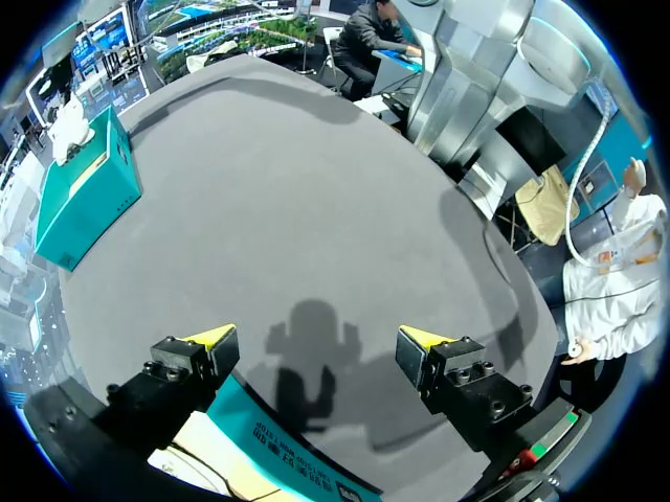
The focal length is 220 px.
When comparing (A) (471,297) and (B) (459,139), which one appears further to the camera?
(B) (459,139)

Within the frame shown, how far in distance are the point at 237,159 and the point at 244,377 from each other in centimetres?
40.9

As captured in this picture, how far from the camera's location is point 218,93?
1.673ft

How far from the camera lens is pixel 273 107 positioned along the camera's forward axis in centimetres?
49.4

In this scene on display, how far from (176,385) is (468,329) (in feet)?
1.45

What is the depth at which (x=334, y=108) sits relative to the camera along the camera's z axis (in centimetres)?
51.7

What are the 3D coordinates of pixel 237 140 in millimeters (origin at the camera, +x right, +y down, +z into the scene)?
(-209, -251, 432)

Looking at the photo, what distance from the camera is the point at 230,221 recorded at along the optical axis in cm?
35.8

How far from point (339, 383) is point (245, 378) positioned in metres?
0.14

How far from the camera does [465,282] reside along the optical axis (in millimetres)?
373

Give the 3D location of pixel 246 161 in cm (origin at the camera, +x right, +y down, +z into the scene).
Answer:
(-16.9, -18.4, 41.1)

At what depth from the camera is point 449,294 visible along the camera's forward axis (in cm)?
36.1

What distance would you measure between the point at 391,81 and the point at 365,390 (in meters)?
1.42

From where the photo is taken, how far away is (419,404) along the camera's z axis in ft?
0.92

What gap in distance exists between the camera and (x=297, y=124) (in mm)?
472

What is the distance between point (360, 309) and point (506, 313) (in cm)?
35.0

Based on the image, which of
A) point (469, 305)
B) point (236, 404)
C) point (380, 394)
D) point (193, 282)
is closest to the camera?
point (236, 404)

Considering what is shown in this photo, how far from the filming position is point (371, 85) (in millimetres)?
1197

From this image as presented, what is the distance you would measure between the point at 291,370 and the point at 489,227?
52.6cm

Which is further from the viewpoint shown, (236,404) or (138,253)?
(138,253)

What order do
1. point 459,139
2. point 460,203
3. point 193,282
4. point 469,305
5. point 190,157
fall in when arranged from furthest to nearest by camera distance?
point 459,139, point 460,203, point 190,157, point 469,305, point 193,282

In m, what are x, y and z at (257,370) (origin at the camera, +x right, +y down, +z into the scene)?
(-0.104, 0.176, 0.277)

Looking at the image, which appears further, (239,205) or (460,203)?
(460,203)
